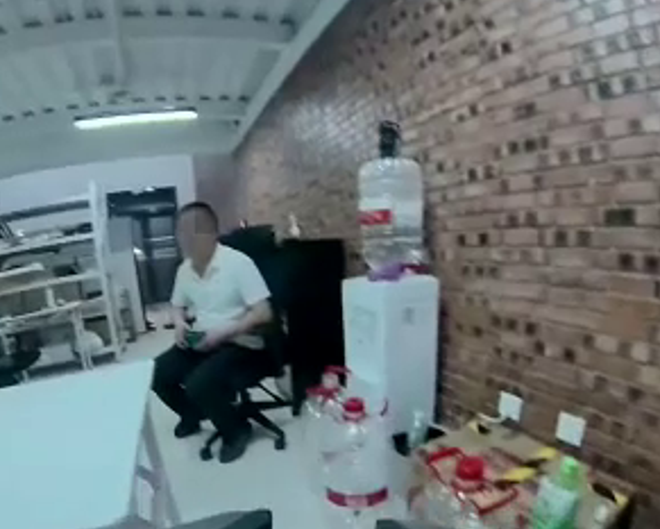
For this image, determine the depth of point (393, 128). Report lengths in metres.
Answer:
1.33 metres
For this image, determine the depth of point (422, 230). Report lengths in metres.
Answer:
1.32 metres
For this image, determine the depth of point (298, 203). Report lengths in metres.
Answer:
2.69 metres
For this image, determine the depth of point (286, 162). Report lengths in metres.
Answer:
2.86 metres
